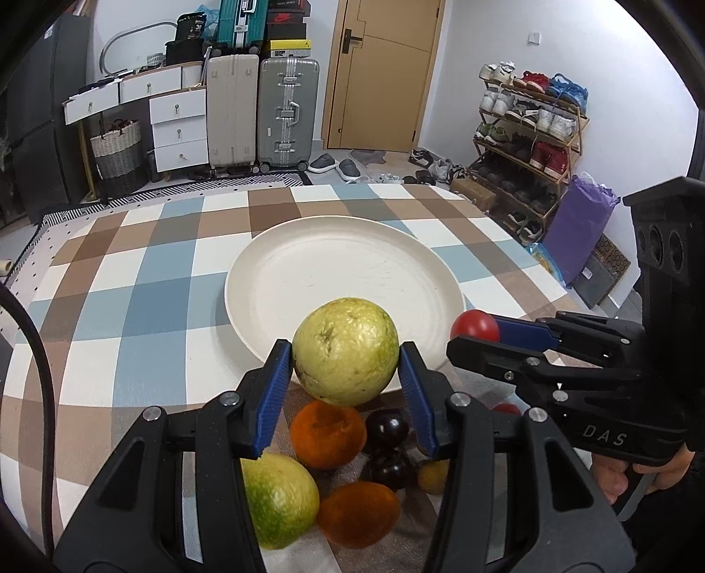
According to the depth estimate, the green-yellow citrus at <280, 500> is 9.1 cm from the camera.
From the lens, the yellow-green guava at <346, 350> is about 10.1 cm away.
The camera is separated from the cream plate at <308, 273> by 28.3 cm.
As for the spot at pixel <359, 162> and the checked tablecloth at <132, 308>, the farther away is the spot at pixel <359, 162>.
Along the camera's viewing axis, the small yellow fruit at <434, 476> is 12.7 cm out.
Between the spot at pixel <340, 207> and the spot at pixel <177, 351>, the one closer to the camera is the spot at pixel <177, 351>.
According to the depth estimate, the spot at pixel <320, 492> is 13.5 cm from the camera.
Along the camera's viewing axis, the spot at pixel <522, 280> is 33.8 cm out.
